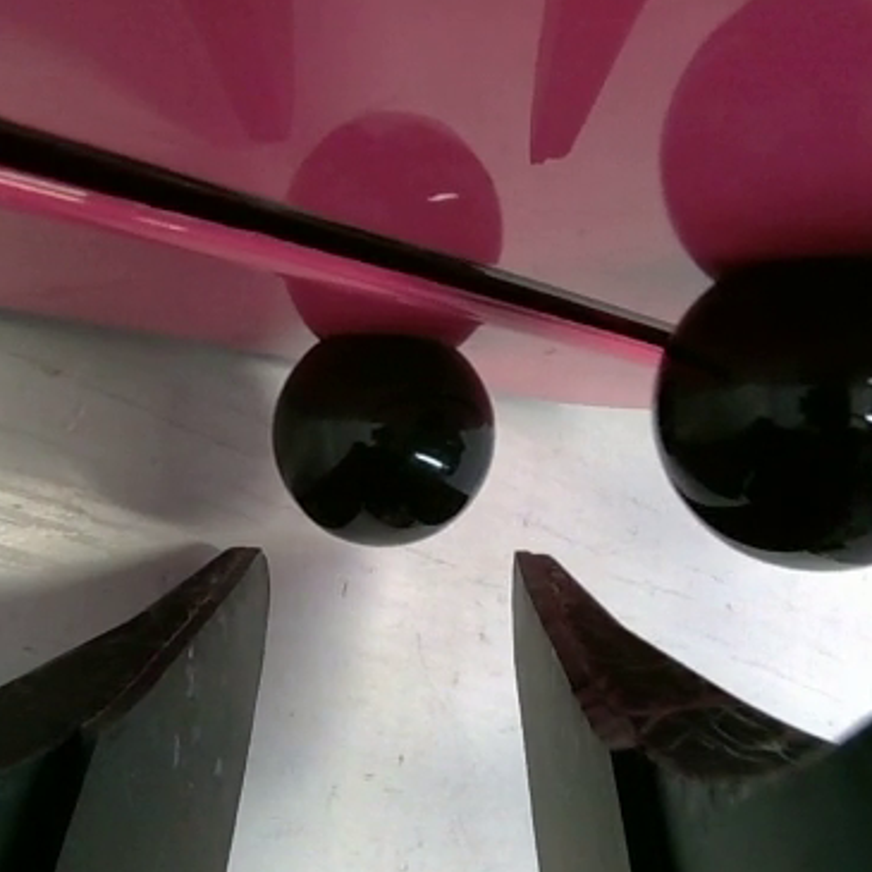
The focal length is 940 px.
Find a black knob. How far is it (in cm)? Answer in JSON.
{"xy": [827, 392], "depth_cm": 7.6}
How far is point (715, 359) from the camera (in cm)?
8.3
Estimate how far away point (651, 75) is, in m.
0.055
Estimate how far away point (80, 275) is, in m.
0.096
